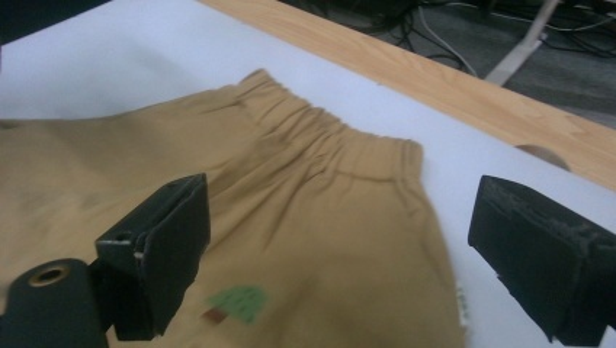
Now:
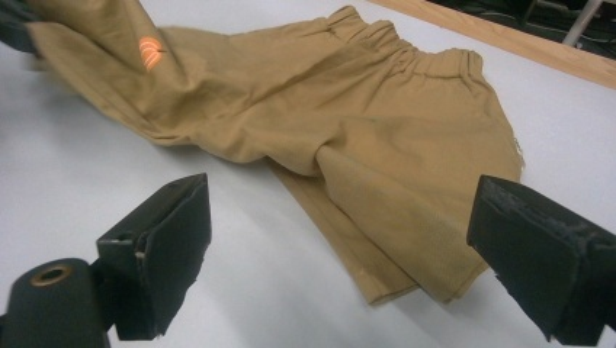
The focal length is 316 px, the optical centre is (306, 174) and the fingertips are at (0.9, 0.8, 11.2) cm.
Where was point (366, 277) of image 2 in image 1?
out of view
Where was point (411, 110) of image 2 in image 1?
[331, 235]
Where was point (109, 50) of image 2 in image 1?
out of view
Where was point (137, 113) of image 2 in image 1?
out of view
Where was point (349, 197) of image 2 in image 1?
out of view
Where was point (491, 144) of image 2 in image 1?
[431, 299]
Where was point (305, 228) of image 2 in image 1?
out of view
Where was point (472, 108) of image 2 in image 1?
[408, 233]
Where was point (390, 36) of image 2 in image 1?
[306, 121]
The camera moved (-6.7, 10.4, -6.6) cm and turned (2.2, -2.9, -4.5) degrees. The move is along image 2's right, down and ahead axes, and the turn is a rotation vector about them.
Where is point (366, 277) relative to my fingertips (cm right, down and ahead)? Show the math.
Match in image 1: out of view, so can't triangulate
Depth ≈ 18.2 cm
Right of the camera = (x − centre x) × depth / focal length = (366 − 306) × 18.2 / 316 = 3.5 cm
Down from the camera = (y − centre y) × depth / focal length = (277 − 174) × 18.2 / 316 = 5.9 cm
From the fingertips = (right, down, depth) − fingertips = (3.5, 5.9, 18.2) − (0.9, 0.8, 11.2) = (2.6, 5.1, 7.0) cm
Would closing now pinch that exact spot? no
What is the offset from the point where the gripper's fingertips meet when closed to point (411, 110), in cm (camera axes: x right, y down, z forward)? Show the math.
Match in image 1: (331, 235)
Lens distortion: small
Without the rotation = (331, 235) rotated by (-2.2, 2.9, 4.5) degrees = (342, 250)
Parallax in y = 250 − 110 = 140 px
Pixels from centre = 250 − 174 = 76 px
Depth = (focal length × move down − pixels from centre × move ahead) / parallax = (316 × 10.4 − 76 × (-6.6)) / 140 = (3286.4 − (-501.6)) / 140 = 3788 / 140 = 27.1 cm
Right of the camera = (x − centre x) × depth / focal length = (411 − 306) × 27.1 / 316 = 9.0 cm
Down from the camera = (y − centre y) × depth / focal length = (110 − 174) × 27.1 / 316 = -5.5 cm
From the fingertips = (right, down, depth) − fingertips = (9.0, -5.5, 27.1) − (0.9, 0.8, 11.2) = (8.1, -6.3, 15.9) cm
Would closing now pinch that exact spot? no
